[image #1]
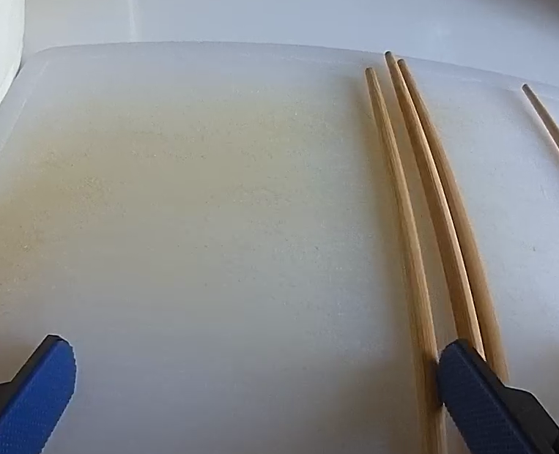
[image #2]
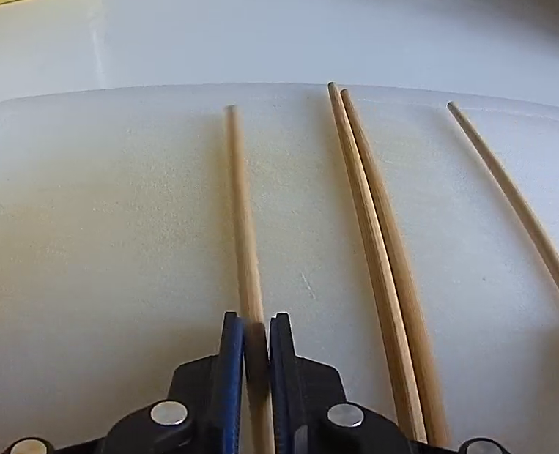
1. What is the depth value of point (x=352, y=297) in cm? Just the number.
14.4
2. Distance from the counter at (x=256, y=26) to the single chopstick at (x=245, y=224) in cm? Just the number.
17.0
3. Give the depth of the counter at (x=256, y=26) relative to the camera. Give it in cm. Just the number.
27.0
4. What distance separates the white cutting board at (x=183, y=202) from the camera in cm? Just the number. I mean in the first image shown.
14.7
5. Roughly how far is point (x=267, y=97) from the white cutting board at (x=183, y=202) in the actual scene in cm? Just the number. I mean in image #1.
6.4
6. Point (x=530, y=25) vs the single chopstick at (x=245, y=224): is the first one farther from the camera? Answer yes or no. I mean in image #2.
yes
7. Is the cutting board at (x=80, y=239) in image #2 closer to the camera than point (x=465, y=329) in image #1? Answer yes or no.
no
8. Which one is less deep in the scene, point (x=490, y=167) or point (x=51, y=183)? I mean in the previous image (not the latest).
point (x=51, y=183)
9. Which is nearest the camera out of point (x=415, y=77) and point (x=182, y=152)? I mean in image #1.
point (x=182, y=152)
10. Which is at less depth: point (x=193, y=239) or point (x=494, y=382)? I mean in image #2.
point (x=494, y=382)
